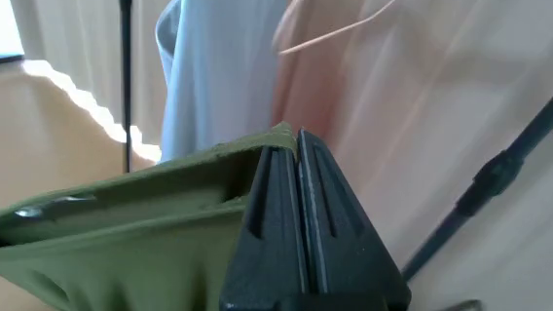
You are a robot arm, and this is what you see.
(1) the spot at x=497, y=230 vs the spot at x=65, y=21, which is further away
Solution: The spot at x=65, y=21.
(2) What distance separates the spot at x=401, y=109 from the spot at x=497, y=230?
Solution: Around 36.4 cm.
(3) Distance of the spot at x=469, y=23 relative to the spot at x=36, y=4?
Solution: Around 130.2 cm.
